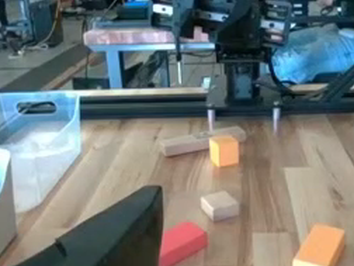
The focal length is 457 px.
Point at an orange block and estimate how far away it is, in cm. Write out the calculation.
Position in the image: (318, 252)
Endpoints: (301, 244), (337, 260)
Span in the image = √((337 - 301)² + (260 - 244)²) = 39 px
Physical span ≈ 3.3 cm
Depth = focal length × physical span / span in the image = 457 × 3.3 / 39 = 38.7 cm
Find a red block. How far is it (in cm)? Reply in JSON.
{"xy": [180, 245], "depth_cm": 39.5}
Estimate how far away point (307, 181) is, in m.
0.528
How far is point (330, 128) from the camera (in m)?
0.683
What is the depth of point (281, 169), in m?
0.558
